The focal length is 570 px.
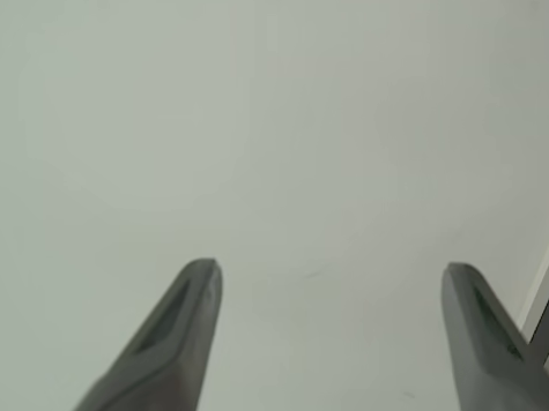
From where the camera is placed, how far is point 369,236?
674 millimetres

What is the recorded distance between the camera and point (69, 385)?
2.503 ft

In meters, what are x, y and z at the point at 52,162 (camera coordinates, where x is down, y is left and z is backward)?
(-0.045, 0.230, -0.615)

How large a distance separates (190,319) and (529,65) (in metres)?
0.59

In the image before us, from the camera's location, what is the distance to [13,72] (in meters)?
0.57

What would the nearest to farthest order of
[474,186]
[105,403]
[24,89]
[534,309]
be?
[105,403] → [24,89] → [474,186] → [534,309]

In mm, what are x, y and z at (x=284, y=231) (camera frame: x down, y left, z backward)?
(30, -11, -666)

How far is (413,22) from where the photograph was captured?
0.56 m

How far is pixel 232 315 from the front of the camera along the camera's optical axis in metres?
0.72

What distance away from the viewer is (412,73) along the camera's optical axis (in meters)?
0.58

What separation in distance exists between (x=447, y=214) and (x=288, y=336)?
0.26 meters

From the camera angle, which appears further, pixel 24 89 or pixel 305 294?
pixel 305 294

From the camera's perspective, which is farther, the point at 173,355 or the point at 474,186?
the point at 474,186

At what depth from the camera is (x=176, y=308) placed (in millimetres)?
95

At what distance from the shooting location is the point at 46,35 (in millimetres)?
555

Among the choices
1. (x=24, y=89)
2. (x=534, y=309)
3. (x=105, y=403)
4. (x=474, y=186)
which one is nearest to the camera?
(x=105, y=403)

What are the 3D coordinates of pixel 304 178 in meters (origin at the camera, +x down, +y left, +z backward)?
(-0.031, -0.032, -0.635)

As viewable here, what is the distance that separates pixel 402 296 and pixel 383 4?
0.36 meters

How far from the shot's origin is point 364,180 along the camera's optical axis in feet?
2.10

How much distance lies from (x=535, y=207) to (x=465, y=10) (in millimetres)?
262

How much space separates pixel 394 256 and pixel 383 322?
0.346 ft
